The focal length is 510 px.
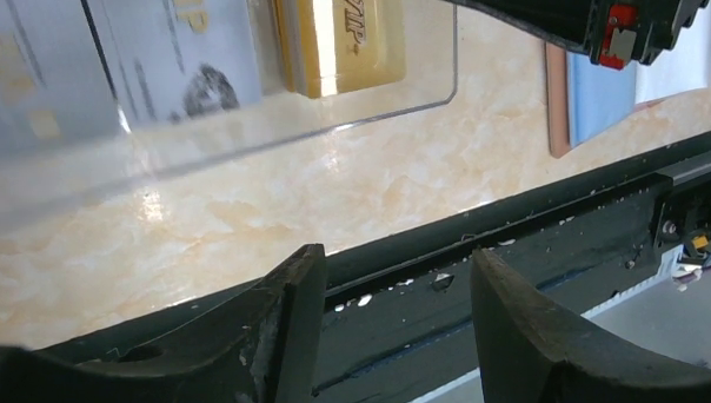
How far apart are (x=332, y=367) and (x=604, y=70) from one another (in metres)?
0.281

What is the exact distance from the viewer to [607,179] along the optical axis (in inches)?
17.00

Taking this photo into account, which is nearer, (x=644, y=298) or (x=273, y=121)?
(x=273, y=121)

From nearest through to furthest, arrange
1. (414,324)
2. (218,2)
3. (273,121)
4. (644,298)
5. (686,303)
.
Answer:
(218,2) → (273,121) → (414,324) → (644,298) → (686,303)

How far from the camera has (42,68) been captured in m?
0.212

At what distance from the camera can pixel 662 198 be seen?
1.512 feet

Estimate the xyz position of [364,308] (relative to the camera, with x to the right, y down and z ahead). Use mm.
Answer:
(7, 72, 346)

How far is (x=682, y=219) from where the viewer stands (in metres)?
0.475

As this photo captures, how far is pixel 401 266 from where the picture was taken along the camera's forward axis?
35.5cm

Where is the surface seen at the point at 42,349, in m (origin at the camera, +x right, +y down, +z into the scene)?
(-0.153, 0.072, 0.261)

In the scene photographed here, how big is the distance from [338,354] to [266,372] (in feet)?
0.902

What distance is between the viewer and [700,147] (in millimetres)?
479

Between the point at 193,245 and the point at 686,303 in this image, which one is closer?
the point at 193,245

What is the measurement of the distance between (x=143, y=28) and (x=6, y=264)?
121 millimetres

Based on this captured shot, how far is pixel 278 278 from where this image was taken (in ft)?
0.381

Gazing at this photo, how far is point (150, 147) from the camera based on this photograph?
0.798 feet

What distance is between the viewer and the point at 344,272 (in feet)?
1.088

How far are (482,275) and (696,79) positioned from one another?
357mm

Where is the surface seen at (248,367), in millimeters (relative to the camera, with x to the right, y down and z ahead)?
(-16, 24, 76)

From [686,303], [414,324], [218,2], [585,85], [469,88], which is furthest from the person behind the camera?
[686,303]

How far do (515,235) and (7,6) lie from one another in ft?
1.103

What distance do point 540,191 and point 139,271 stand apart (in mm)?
287

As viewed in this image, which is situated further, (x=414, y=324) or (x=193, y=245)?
(x=414, y=324)
